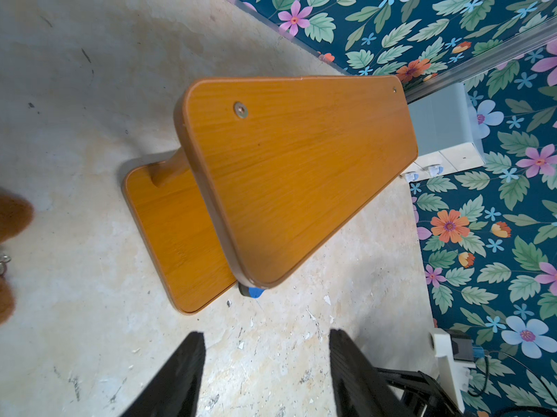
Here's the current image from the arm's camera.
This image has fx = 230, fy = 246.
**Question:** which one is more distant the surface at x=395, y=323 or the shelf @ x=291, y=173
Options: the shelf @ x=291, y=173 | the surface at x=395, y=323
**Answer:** the surface at x=395, y=323

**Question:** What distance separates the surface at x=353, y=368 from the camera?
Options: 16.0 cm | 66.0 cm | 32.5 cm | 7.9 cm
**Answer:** 7.9 cm

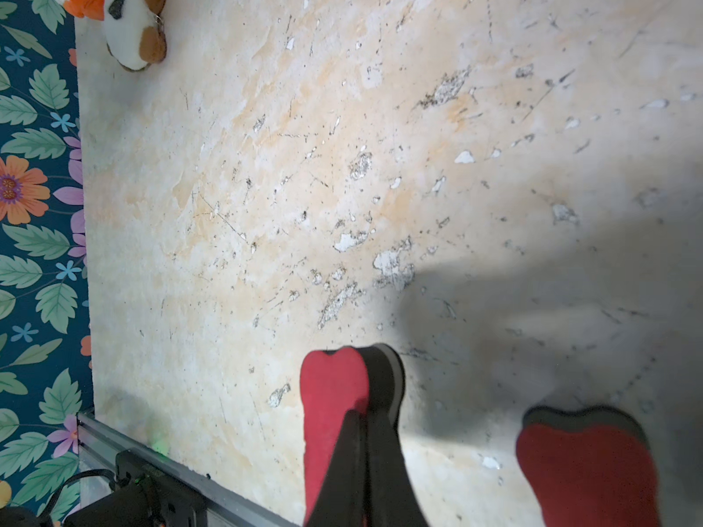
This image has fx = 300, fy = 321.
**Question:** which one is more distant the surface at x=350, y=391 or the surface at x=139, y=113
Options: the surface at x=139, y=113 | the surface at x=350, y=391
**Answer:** the surface at x=139, y=113

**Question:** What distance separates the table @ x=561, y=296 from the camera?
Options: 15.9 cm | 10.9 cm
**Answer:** 10.9 cm

